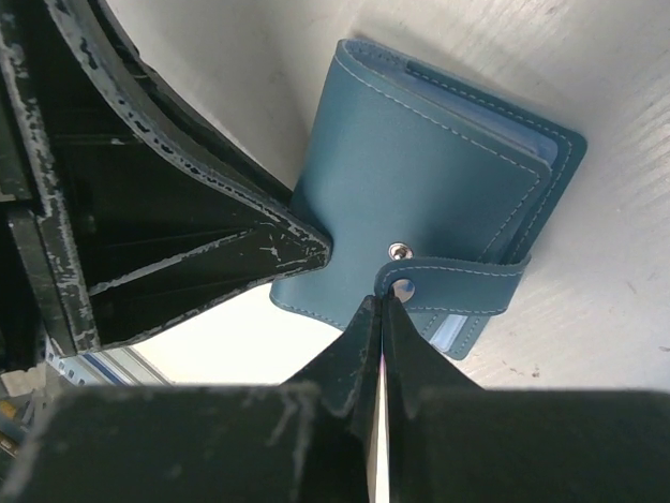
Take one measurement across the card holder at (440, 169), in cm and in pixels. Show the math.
Physical size ≈ 7.5 cm
Opposite edges: (305, 167), (530, 247)
Size in pixels = √((530 − 305)² + (247 − 167)²) = 239 px
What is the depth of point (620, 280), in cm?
15.0
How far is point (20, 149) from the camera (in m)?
0.089
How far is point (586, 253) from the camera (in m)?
0.150
